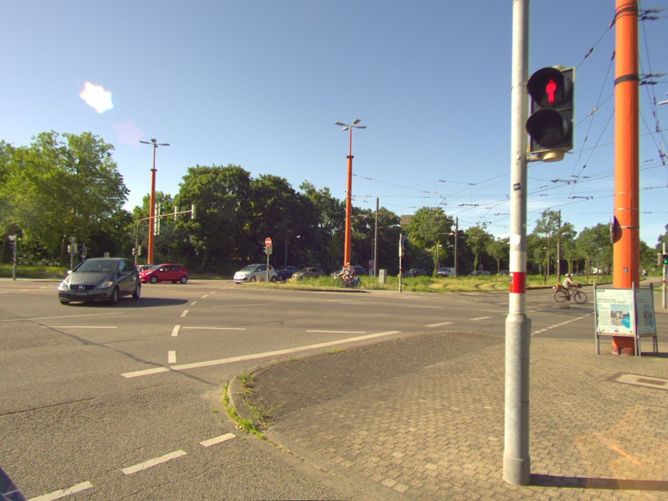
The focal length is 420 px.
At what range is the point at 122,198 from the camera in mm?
51473

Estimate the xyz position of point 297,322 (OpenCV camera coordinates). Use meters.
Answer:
(-1.09, 2.04, 12.17)

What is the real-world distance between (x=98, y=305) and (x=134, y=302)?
1953mm

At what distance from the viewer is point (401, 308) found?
17.2 meters

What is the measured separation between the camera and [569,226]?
4394 cm

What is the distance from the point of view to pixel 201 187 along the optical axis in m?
46.9

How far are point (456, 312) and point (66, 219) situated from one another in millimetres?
47472

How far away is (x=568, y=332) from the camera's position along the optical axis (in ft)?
39.7

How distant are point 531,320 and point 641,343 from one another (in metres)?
7.09

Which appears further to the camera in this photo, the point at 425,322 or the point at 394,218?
the point at 394,218

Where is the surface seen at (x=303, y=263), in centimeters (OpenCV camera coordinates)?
(-458, 180, 6062)

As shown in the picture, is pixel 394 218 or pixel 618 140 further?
pixel 394 218

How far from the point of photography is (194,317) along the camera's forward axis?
1214 cm

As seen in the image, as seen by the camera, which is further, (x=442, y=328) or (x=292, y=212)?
(x=292, y=212)

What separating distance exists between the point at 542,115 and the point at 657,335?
770cm

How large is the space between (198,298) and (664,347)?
16.9 metres

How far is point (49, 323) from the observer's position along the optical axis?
33.1 feet

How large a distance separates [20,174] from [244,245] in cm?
2695

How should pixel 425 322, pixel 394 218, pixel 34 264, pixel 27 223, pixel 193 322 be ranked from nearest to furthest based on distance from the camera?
1. pixel 193 322
2. pixel 425 322
3. pixel 27 223
4. pixel 34 264
5. pixel 394 218

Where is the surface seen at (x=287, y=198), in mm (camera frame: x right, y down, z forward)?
(-6119, -6467, 53397)

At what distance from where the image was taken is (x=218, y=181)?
51196 mm

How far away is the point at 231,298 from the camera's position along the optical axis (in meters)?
19.6

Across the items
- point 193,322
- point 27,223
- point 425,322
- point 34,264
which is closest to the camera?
point 193,322
